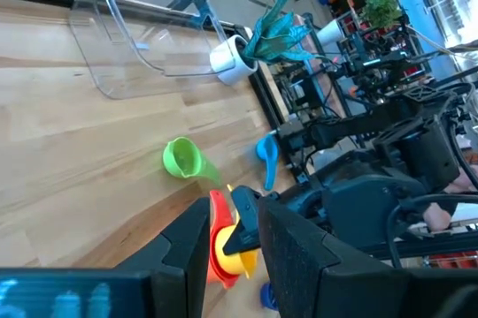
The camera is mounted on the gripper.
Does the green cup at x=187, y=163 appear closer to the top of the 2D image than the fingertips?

Yes

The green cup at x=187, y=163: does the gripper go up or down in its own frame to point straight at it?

Down

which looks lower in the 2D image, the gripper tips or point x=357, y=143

The gripper tips

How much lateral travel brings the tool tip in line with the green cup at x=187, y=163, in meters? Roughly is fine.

0.05 meters left

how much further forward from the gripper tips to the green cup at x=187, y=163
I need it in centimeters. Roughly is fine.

About 36 centimeters

